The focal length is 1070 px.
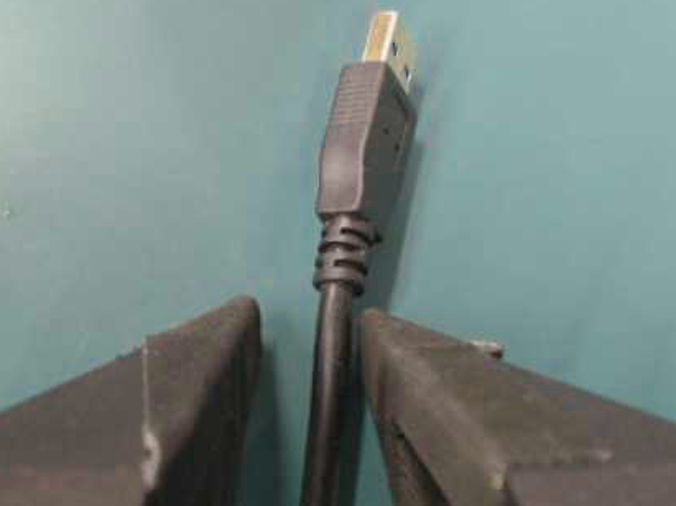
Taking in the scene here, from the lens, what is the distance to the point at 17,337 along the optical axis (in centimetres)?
15.0

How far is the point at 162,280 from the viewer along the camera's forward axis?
15.6cm

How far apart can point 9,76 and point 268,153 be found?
0.143 ft

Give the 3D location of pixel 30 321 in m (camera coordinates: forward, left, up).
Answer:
(0.151, 0.044, -0.010)

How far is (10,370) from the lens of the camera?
14.8cm

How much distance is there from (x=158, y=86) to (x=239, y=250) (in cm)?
3.1

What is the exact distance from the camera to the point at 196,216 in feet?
0.52

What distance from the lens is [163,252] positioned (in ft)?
0.51

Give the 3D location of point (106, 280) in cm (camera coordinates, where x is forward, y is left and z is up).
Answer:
(15.5, 3.4, -0.4)

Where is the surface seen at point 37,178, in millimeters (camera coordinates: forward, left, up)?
(160, 46, 11)

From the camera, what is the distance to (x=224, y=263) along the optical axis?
15.7 cm

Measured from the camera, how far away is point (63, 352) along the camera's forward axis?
0.495 ft

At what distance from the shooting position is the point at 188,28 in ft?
0.56

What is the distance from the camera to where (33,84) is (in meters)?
0.17
